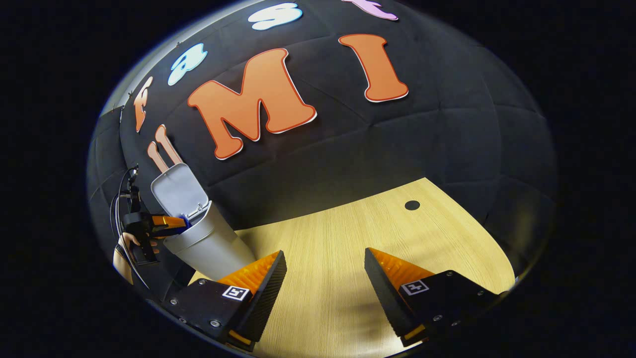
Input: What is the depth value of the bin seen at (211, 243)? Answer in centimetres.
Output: 32.0 centimetres
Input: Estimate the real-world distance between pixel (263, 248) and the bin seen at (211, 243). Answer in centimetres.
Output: 24.7 centimetres
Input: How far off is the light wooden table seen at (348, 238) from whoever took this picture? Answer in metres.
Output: 0.459 metres
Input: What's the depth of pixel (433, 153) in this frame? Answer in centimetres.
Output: 48.4 centimetres
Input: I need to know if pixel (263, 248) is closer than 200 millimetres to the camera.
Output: No
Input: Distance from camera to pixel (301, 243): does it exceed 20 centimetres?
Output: Yes
